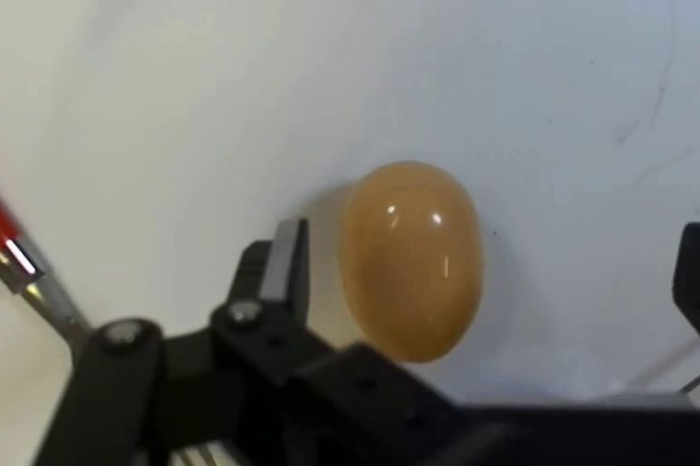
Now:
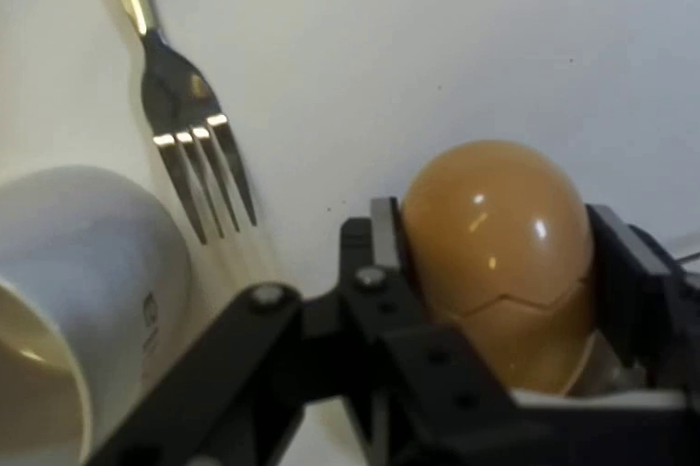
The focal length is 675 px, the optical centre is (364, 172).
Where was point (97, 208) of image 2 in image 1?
out of view
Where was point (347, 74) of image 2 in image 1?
hidden
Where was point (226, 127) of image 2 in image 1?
hidden
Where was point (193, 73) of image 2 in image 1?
hidden
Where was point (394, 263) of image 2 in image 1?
on the gripper
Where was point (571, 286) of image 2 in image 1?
moved
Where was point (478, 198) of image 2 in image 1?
moved
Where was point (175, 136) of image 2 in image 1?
hidden
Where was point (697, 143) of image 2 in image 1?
[635, 279]
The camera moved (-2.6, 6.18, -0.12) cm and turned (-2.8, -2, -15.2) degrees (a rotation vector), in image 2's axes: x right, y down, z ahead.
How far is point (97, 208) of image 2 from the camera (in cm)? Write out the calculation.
Same point in image 1: out of view, so can't triangulate
Depth ~ 21.0 cm
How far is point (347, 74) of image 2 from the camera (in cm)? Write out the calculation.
Same point in image 1: hidden, so can't triangulate
Depth ~ 23.6 cm
